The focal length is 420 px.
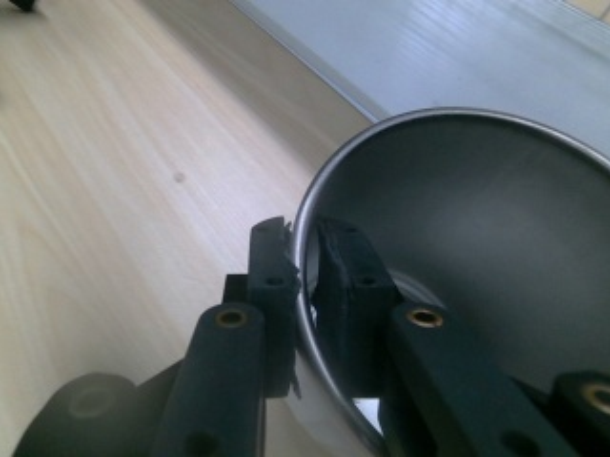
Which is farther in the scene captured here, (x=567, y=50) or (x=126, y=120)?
(x=567, y=50)

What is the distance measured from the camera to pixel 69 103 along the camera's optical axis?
23.5 cm

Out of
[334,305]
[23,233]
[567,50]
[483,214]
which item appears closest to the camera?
[334,305]

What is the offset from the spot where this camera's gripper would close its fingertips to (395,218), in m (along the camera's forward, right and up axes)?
(0.051, 0.036, 0.010)

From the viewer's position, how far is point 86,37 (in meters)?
0.26

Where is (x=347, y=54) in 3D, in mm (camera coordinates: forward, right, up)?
(241, 24, 101)

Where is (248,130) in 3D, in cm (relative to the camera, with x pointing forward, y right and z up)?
(23.2, -3.2, 5.5)

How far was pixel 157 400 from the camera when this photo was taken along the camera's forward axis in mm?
58

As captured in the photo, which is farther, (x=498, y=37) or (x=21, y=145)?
(x=498, y=37)

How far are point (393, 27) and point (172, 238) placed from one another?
183 mm

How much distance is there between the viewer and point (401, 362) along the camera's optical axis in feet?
0.22

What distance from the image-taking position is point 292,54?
259mm

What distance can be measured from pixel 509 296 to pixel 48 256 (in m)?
0.20

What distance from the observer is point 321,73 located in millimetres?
248

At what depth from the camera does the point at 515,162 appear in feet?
0.44

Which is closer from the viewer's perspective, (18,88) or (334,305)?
(334,305)

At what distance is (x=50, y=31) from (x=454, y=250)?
0.29m

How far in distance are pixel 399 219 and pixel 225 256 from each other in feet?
0.27

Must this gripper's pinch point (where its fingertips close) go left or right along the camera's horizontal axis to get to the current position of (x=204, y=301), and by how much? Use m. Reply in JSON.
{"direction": "left", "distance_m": 0.044}

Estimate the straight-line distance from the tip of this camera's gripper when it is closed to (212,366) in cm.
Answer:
5.7

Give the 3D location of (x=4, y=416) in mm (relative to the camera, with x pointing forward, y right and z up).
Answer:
(156, -122, -76)

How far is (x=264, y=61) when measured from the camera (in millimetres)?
257

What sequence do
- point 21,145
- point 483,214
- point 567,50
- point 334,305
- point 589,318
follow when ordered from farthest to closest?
point 567,50
point 21,145
point 483,214
point 589,318
point 334,305

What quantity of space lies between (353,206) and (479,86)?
0.13m

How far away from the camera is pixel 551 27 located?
0.26m

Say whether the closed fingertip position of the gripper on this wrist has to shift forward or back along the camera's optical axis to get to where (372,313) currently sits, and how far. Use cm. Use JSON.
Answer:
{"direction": "back", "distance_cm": 3.5}

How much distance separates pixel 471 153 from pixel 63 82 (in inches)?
9.33
